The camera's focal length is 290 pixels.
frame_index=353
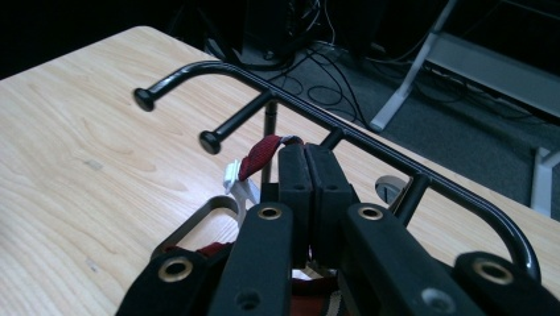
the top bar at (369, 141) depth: 14.2cm
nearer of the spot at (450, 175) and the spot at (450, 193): the spot at (450, 193)
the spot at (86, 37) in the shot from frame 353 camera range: 99.8cm
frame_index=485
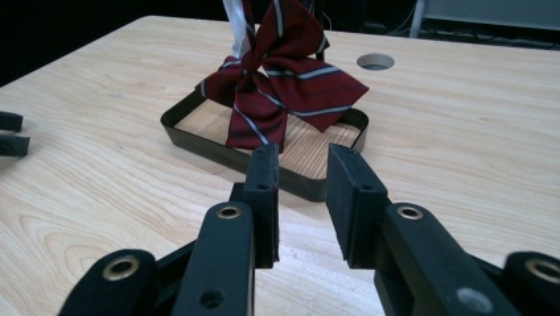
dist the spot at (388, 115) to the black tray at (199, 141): 20.0cm
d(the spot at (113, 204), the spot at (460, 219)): 29.4cm
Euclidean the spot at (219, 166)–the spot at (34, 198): 18.6cm
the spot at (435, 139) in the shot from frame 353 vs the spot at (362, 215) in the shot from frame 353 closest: the spot at (362, 215) in the shot from frame 353
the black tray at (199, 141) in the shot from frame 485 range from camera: 27.6cm
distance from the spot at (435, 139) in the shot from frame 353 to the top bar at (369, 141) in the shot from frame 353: 147.8cm
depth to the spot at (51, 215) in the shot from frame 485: 26.4cm
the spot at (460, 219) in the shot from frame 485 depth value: 21.4cm
